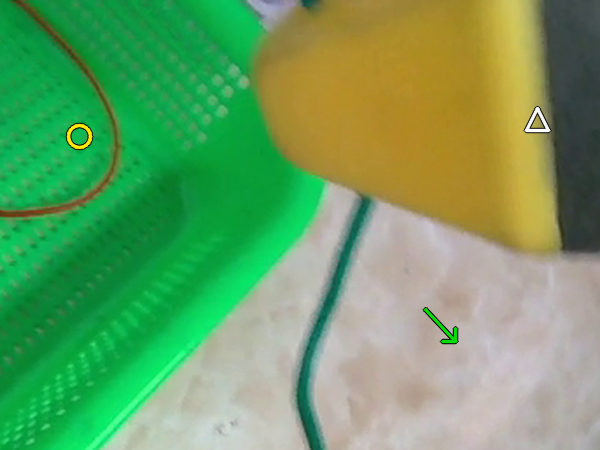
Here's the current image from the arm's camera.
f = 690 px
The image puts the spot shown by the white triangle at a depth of 7.0 centimetres.
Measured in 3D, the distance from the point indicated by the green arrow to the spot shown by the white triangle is 37.6 centimetres.
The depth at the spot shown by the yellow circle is 36.7 centimetres.
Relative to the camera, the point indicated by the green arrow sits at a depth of 42.8 centimetres.
